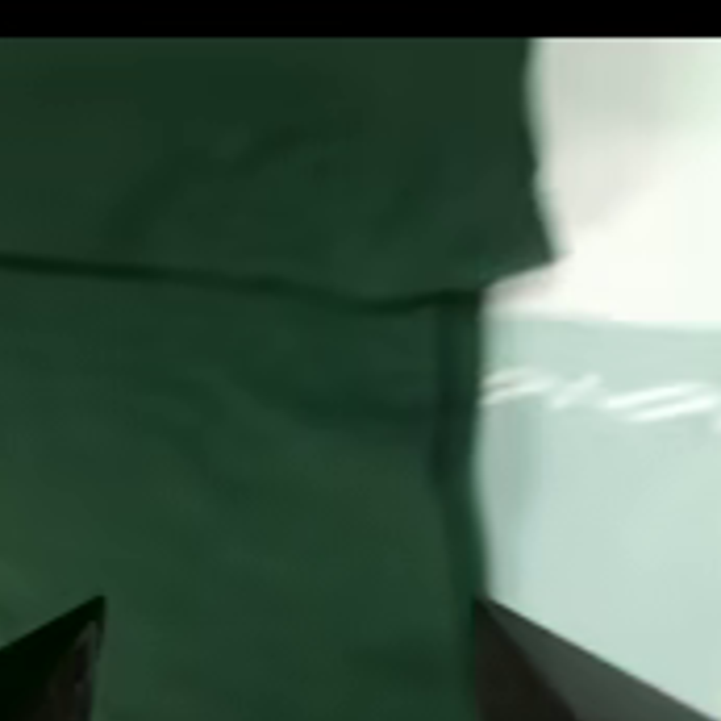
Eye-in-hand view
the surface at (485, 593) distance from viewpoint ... 277 millimeters
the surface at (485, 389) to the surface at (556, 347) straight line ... 22 millimeters
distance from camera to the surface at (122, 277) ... 276 millimeters
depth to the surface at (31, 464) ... 321 millimeters
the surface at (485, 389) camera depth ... 252 millimeters
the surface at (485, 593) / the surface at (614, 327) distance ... 90 millimeters
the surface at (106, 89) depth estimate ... 254 millimeters
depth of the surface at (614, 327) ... 235 millimeters
